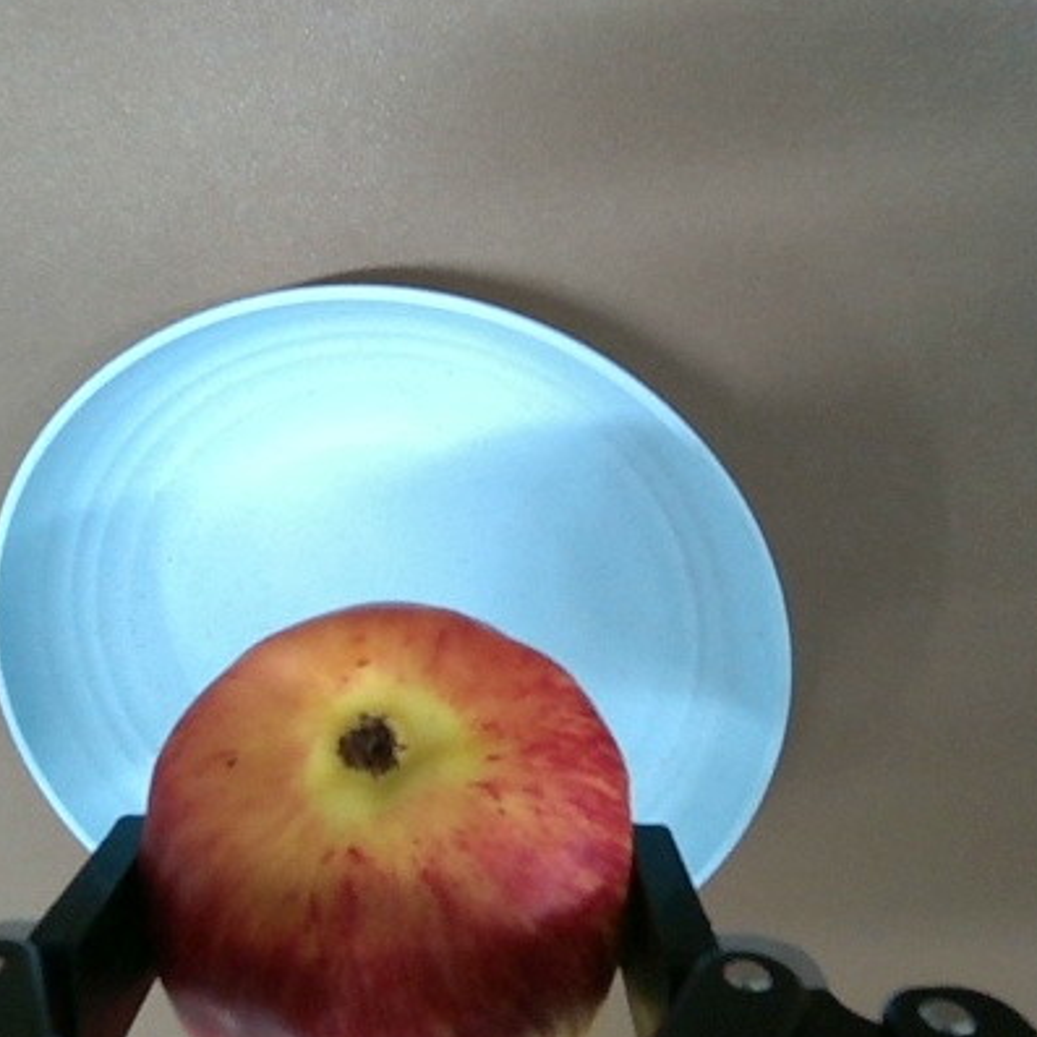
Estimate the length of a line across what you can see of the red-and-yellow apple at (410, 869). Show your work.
Real size ~ 6.4 cm
Edge pixels: (142, 869), (630, 869)
Apparent size = 630 - 142 = 488 px
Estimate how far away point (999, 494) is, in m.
0.241
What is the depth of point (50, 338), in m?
0.251
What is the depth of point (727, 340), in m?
0.234
